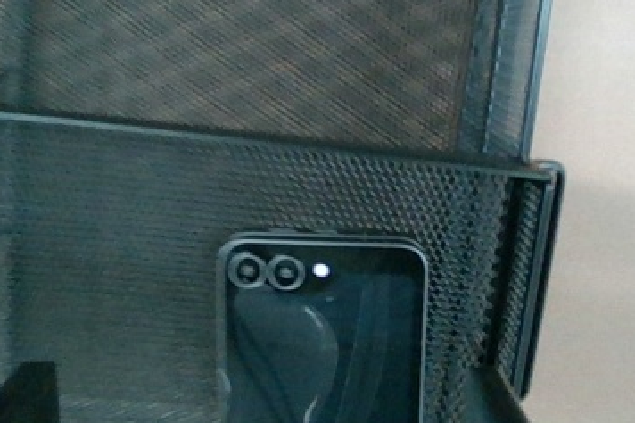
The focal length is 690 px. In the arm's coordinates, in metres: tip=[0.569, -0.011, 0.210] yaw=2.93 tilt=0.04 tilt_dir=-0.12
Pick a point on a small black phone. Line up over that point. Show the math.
Small black phone: at (325, 347)
Going straight down, the gripper lands at: (287, 280)
Gap right in the picture ≈ 0.012 m
Gap up in the picture ≈ -0.024 m
Picture right, in the arm's axes = (cos(yaw), sin(yaw)) = (cos(2.93), sin(2.93)) = (-0.978, 0.210)
Picture up, in the arm's axes = (-sin(yaw), cos(yaw)) = (-0.210, -0.978)
Move = gap right · picture right + gap up · picture up = 0.012 · (-0.978, 0.210) + (-0.024) · (-0.210, -0.978) = (-0.007, 0.026) m
New position = tip + move = (0.569, -0.011) + (-0.007, 0.026) = (0.562, 0.015) m
Length of the move = √((-0.007)² + 0.026²) = 0.027 m
Lined up to begin with (within 0.02 m)? 0.027 ≥ 0.02, so no
